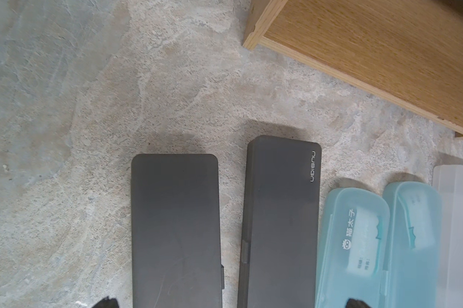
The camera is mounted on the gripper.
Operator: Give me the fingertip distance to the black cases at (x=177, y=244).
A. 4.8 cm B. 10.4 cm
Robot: B. 10.4 cm
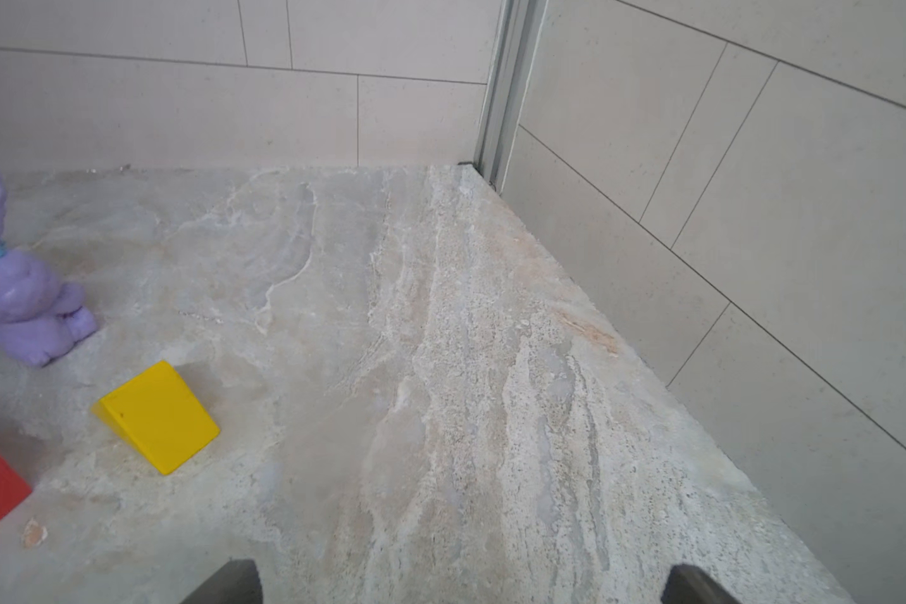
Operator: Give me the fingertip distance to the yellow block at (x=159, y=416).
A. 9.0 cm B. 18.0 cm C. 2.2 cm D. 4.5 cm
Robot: B. 18.0 cm
